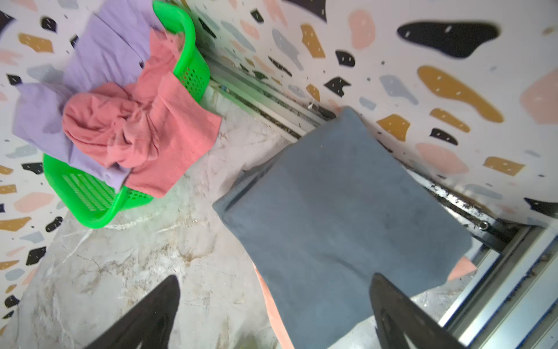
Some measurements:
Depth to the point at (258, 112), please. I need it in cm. The depth is 36.8 cm.
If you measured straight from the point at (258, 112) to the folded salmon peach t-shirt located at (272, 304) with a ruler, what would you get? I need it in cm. About 29.4 cm.
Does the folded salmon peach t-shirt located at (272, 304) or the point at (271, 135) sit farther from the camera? I'd go with the point at (271, 135).
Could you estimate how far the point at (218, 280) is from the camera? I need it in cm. About 33.6 cm from the camera.
